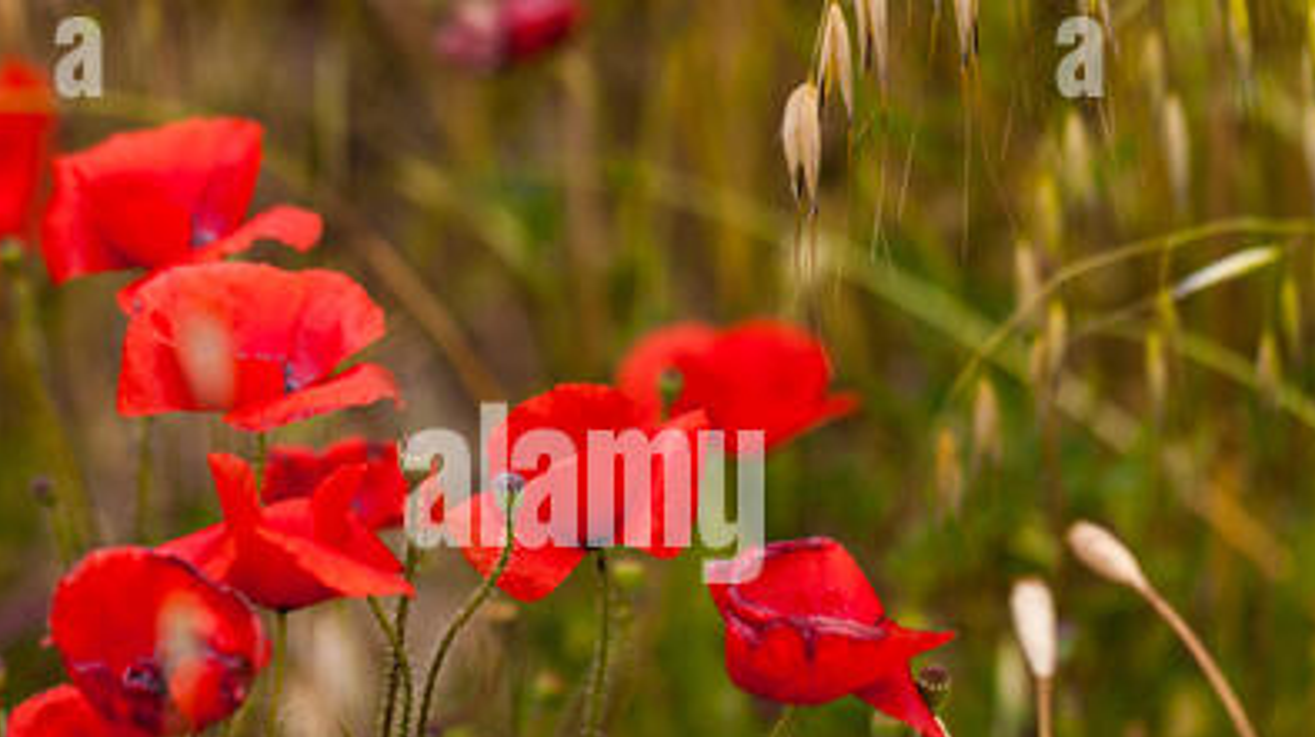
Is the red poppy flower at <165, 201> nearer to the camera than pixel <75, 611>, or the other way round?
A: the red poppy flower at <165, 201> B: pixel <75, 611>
B

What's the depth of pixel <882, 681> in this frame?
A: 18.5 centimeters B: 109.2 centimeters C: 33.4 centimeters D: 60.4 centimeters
D

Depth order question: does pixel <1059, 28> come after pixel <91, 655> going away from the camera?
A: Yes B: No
A

